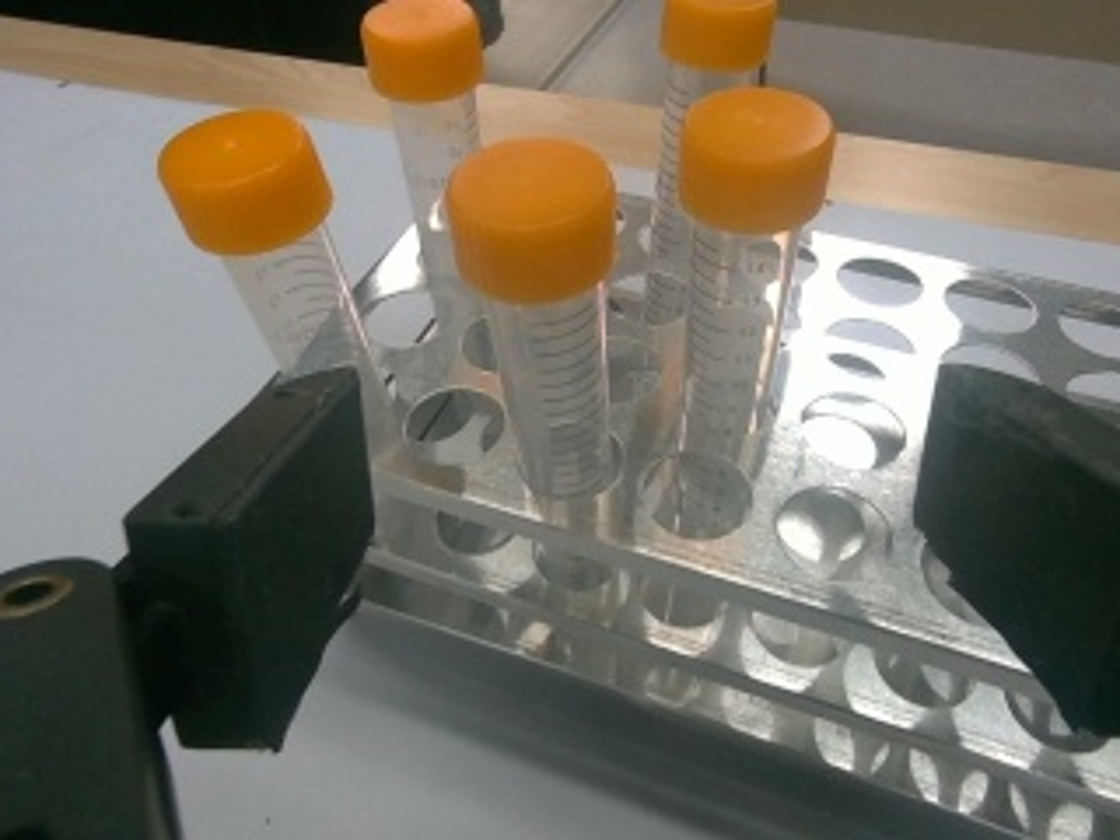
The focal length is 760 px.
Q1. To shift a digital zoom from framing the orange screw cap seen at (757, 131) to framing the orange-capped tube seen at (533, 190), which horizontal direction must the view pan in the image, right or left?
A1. Left.

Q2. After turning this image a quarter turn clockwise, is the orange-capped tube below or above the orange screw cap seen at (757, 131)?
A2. Above.

